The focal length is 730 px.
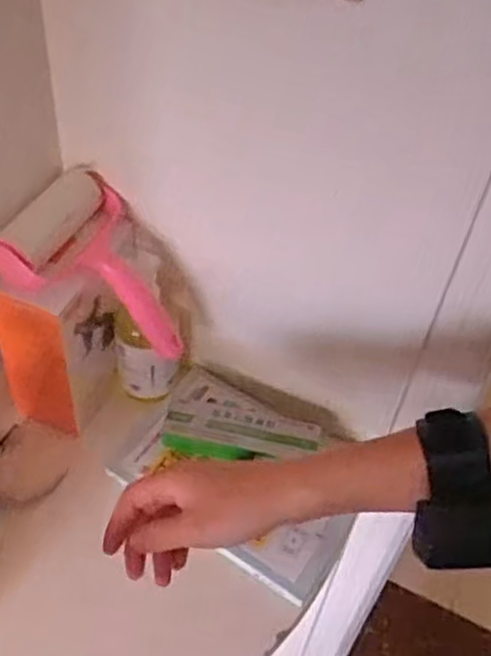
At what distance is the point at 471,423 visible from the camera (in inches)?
17.68

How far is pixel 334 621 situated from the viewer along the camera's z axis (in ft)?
4.199

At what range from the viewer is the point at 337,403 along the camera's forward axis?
69.8 cm

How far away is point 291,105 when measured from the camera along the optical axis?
544 mm

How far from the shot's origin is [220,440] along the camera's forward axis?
2.205 ft

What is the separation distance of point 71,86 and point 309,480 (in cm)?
36.6

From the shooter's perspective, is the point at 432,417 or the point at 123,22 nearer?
the point at 432,417

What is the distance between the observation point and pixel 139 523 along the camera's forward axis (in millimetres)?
485

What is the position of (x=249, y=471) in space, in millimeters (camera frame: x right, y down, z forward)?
(2, 90, 461)

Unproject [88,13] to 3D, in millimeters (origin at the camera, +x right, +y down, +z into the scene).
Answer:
(-116, -233, 529)

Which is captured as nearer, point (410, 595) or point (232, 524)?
point (232, 524)

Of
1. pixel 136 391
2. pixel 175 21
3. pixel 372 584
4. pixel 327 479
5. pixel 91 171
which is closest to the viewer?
pixel 327 479

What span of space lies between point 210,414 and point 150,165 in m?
0.237

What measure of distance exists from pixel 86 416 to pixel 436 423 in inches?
13.56

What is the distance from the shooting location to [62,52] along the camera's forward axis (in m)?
0.561

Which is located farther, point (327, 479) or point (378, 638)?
point (378, 638)

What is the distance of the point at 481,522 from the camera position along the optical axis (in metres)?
0.421

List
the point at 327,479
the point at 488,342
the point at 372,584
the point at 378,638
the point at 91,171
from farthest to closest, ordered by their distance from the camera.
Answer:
the point at 378,638 > the point at 372,584 > the point at 91,171 > the point at 488,342 > the point at 327,479

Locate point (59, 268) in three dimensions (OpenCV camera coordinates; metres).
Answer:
(-0.151, -0.048, 0.585)

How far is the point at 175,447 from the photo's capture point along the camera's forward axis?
0.679 m

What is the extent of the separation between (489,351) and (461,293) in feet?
0.194

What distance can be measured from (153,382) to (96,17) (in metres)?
0.332

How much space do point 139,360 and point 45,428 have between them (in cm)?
12.2
